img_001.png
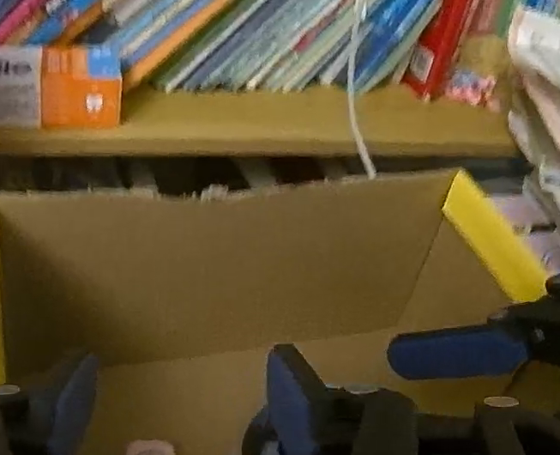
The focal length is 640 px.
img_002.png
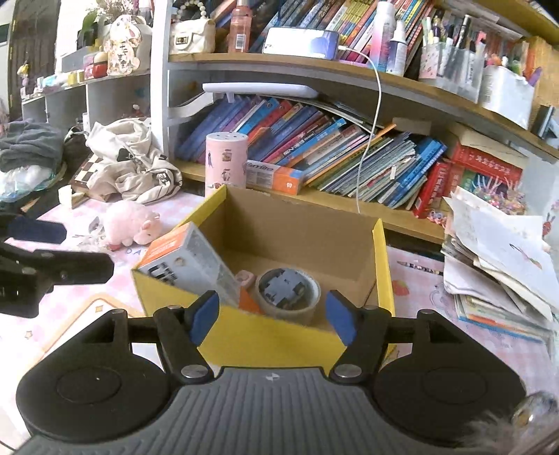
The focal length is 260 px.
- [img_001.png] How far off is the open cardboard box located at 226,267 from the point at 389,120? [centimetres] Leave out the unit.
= 28.6
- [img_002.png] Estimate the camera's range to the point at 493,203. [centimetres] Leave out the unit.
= 42.0
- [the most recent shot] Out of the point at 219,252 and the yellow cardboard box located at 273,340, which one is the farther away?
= point at 219,252
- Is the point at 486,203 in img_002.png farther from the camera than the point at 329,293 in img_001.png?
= Yes
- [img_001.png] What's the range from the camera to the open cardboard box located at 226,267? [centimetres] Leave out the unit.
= 31.1
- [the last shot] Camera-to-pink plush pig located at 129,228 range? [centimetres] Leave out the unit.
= 39.7
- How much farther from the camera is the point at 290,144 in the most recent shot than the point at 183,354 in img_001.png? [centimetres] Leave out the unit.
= 22.3
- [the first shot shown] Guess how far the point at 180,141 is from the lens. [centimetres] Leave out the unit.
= 46.0
